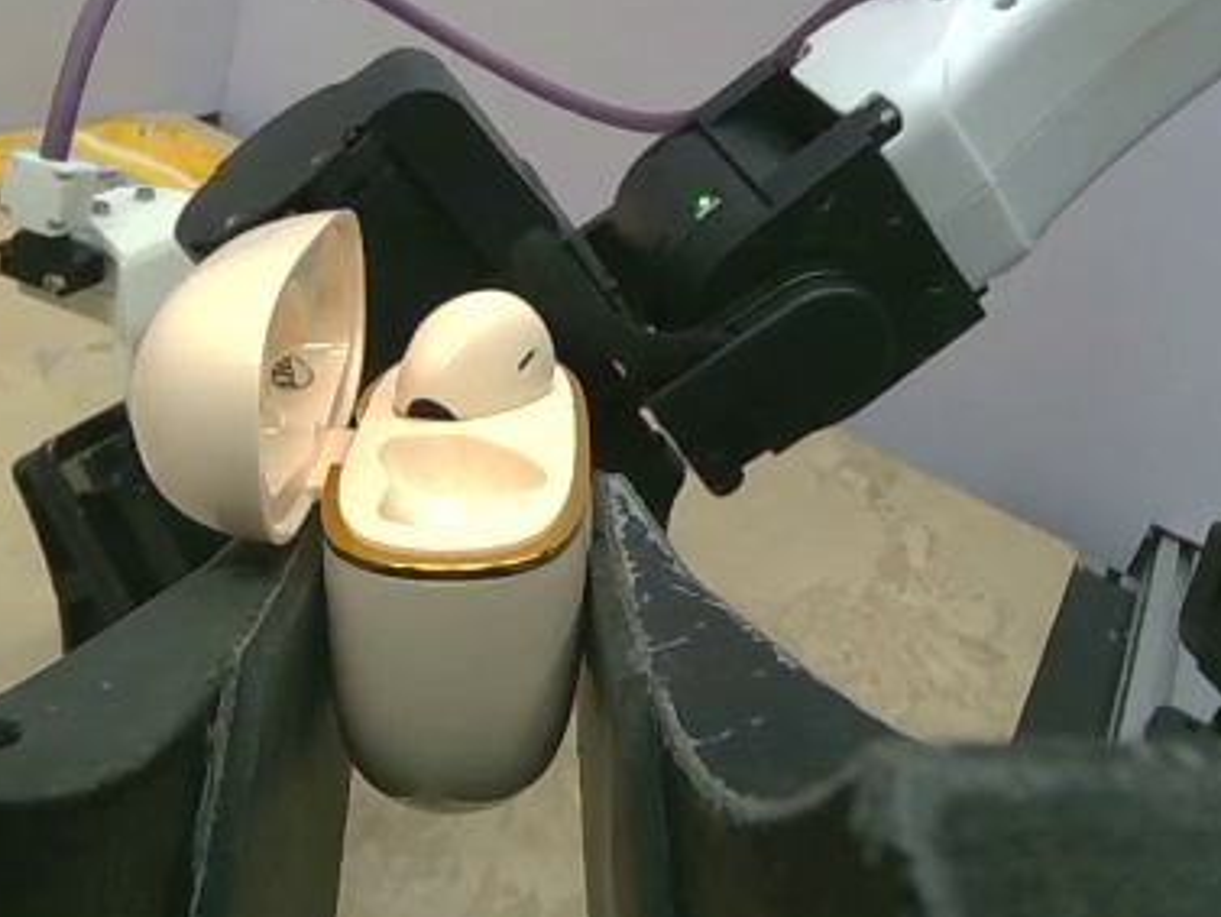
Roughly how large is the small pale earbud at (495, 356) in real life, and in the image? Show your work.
Actual span ≈ 1.5 cm
Edge pixels: (403, 356), (552, 356)
Apparent span = 552 - 403 = 149 px
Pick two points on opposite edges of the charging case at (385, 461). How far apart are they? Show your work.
Actual span ≈ 5.1 cm
Edge pixels: (229, 243), (569, 717)
Apparent span = sqrt((569 - 229)^2 + (717 - 243)^2) = 583 px
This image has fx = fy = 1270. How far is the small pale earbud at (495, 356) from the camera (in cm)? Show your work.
Depth = focal length * actual span / apparent span = 1270 * 1.5 / 149 = 12.8 cm
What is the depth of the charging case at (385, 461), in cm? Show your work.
Depth = focal length * actual span / apparent span = 1270 * 5.1 / 583 = 11.1 cm
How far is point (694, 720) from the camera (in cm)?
7.8
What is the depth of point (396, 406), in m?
0.124
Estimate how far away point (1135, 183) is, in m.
0.690
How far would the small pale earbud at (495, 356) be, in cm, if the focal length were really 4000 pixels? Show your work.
Depth = focal length * actual span / apparent span = 4000 * 1.5 / 149 = 40.3 cm
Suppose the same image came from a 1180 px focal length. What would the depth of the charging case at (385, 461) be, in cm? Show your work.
Depth = focal length * actual span / apparent span = 1180 * 5.1 / 583 = 10.3 cm
